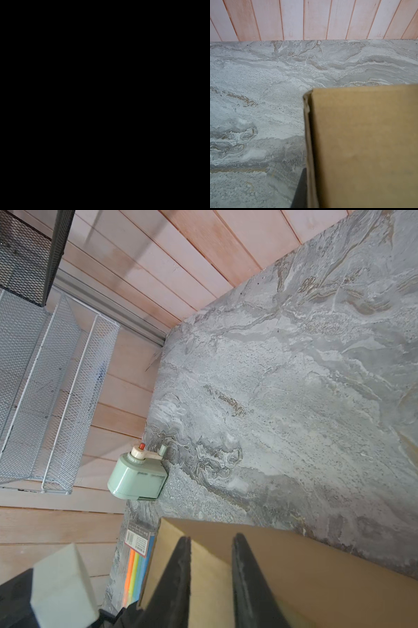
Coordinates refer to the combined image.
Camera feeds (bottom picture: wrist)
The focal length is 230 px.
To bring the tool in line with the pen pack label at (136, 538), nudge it left.
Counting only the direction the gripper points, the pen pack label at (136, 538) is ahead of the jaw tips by 22.6 cm.
